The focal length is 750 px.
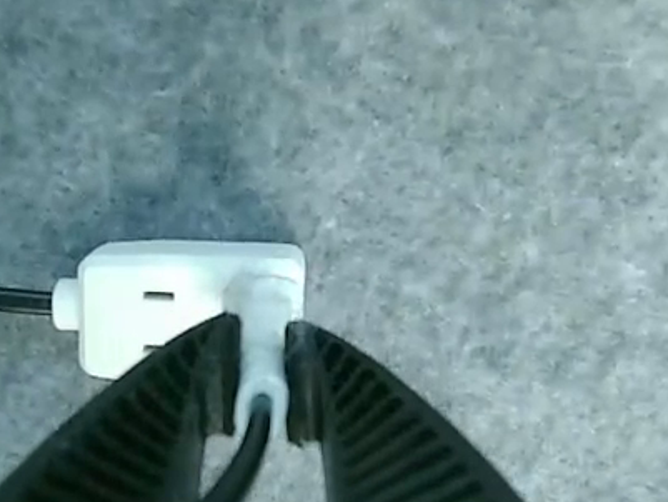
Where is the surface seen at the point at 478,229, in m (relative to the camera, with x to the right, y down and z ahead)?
(0.034, -0.005, 0.177)

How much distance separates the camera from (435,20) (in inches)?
6.56

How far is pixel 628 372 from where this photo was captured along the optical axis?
0.18 meters

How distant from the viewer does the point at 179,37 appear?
16.7 cm

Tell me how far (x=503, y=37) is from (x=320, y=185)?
5.3cm

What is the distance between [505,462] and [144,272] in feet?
0.33

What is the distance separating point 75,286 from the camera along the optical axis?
168 mm

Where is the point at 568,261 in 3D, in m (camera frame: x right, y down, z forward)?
(0.055, 0.002, 0.179)

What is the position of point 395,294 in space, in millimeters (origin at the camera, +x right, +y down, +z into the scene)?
(15, 10, 180)

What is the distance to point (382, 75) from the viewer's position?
0.555 ft

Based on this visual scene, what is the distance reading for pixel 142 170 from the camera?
0.17 meters

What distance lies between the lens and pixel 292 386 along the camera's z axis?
121 millimetres

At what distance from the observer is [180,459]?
0.10 m

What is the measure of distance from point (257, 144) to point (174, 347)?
0.07m

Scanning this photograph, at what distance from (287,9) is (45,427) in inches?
4.48

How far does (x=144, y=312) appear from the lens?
0.16 meters

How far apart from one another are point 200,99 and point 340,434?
9.4 centimetres

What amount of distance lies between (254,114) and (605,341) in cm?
9.9

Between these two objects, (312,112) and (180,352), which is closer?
(180,352)

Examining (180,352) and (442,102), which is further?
(442,102)
